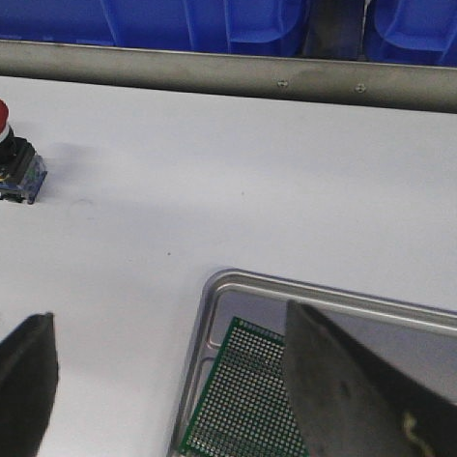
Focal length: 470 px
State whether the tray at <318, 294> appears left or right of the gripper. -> right
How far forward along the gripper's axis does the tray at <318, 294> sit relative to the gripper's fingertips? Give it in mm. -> 146 millimeters
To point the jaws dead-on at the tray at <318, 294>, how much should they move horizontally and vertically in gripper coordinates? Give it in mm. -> right by 88 millimeters / down by 70 millimeters
